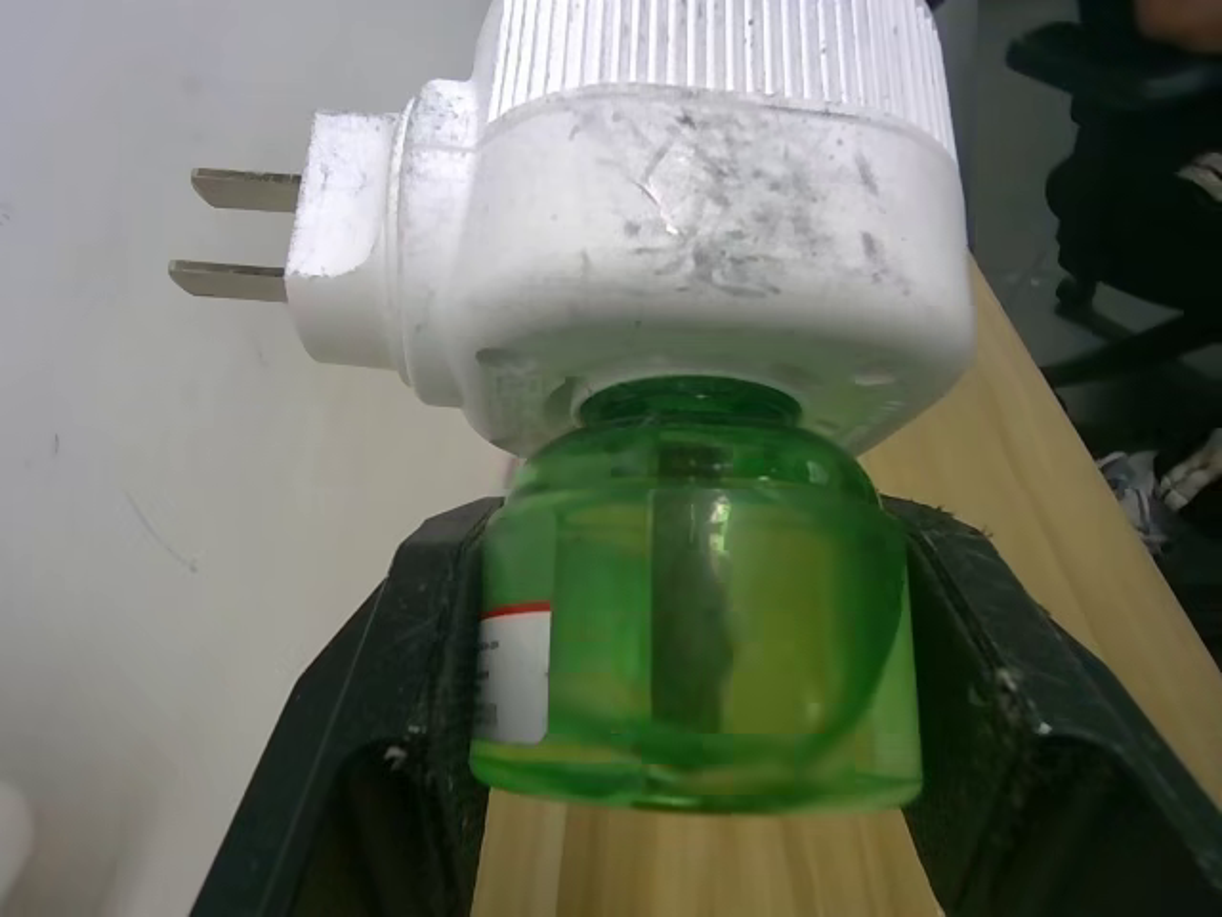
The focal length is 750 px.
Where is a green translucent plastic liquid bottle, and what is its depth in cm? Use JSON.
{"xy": [778, 600], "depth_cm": 6.3}
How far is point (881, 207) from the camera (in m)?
0.062
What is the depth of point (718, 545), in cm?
6.2
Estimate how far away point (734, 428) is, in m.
0.068
